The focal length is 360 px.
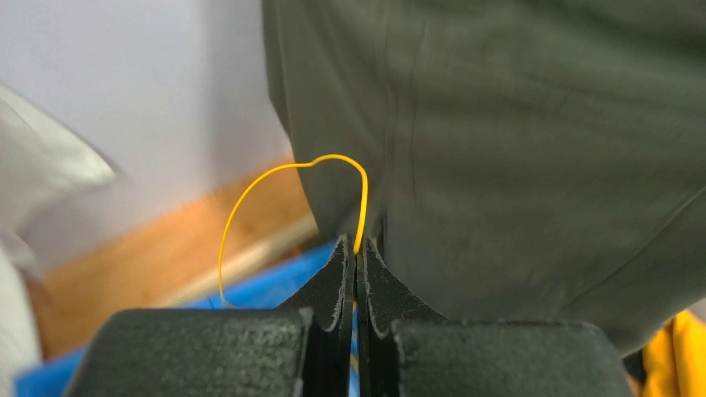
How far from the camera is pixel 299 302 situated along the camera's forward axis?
0.08 meters

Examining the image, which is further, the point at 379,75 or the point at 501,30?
the point at 379,75

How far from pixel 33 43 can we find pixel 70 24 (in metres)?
0.03

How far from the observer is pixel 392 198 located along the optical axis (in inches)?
12.67

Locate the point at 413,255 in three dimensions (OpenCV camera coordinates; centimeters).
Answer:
(5.2, 4.9, 33.1)

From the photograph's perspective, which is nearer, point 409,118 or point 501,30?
point 501,30

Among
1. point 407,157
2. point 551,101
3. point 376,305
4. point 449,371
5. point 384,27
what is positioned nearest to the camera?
point 449,371

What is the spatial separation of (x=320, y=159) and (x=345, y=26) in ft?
0.59

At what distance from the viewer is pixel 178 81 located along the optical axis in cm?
37.6

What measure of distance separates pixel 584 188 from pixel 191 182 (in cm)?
46.9

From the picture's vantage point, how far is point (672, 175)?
14.4 centimetres

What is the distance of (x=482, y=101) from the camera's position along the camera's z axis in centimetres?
19.0

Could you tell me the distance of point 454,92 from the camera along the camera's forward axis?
0.20m

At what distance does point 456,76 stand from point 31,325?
38.1cm

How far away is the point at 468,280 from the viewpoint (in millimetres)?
288

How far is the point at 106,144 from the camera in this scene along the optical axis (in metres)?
0.37

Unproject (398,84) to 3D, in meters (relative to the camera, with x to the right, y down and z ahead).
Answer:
(0.026, -0.075, 0.230)

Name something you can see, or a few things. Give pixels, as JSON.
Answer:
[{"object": "thin yellow cable", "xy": [365, 193]}]
